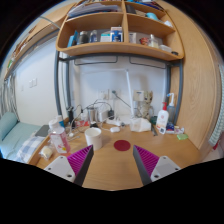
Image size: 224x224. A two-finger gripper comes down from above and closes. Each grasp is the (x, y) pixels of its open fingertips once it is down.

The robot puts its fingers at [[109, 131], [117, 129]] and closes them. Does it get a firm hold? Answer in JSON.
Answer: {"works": false, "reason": "finger_hits_object"}

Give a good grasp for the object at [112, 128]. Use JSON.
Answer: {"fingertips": [[109, 130], [120, 129]]}

